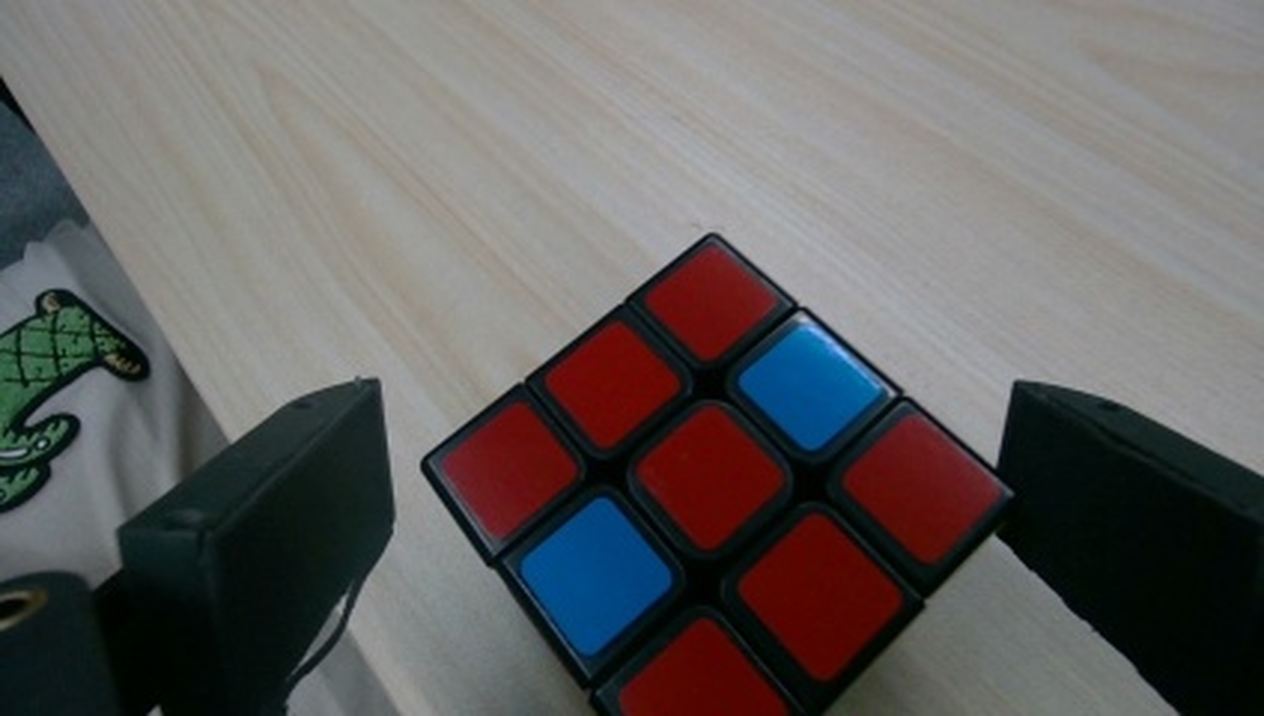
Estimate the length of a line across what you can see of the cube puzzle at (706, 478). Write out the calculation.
Actual size ≈ 5.7 cm
Edges: (590, 330), (859, 672)
Size in the image = sqrt((859 - 590)^2 + (672 - 330)^2) = 435 px
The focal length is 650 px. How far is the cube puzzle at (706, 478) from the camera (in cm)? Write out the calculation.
Distance from the camera = focal length * actual size / size in the image = 650 * 5.7 / 435 = 8.5 cm
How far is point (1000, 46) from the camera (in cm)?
18.7
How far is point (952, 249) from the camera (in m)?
0.160
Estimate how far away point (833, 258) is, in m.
0.163
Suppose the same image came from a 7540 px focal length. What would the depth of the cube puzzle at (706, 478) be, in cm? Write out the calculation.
Distance from the camera = focal length * actual size / size in the image = 7540 * 5.7 / 435 = 98.8 cm
